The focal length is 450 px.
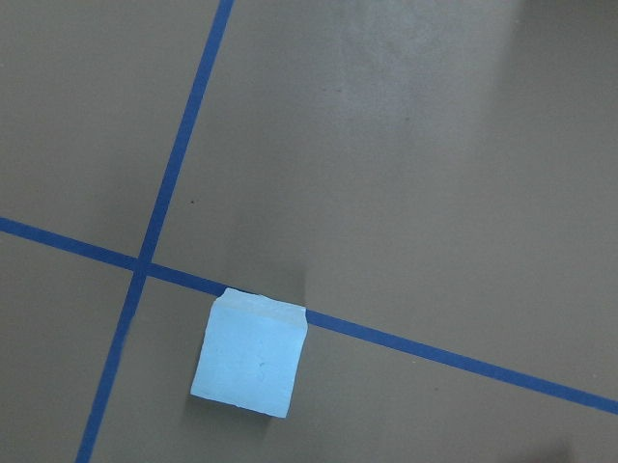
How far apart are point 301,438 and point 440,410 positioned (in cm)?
11.1

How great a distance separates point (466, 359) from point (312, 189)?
0.18 meters

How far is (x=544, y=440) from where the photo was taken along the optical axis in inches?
13.86

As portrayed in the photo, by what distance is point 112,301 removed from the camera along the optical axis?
338mm

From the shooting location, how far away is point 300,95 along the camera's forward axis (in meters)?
0.34

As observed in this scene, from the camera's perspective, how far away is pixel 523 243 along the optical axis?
0.35m

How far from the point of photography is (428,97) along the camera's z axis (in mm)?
348

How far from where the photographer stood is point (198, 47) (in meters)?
0.34

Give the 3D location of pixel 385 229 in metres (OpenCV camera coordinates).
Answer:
(0.060, -0.001, 0.347)

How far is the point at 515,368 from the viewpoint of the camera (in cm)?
35.1

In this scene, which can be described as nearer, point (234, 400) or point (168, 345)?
point (234, 400)

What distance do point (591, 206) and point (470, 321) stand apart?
133 millimetres

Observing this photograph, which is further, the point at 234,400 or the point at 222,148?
the point at 222,148

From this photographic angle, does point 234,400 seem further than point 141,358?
No

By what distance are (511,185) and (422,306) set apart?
0.12 m

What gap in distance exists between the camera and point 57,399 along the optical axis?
1.105 ft

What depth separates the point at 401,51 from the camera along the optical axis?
34.8 centimetres

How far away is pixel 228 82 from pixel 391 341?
23.7 cm

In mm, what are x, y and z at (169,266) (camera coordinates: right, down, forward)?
(-107, 28, 340)

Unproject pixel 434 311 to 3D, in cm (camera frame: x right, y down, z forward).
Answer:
(9.8, 6.4, 34.8)

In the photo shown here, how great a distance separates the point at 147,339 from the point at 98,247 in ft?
0.26
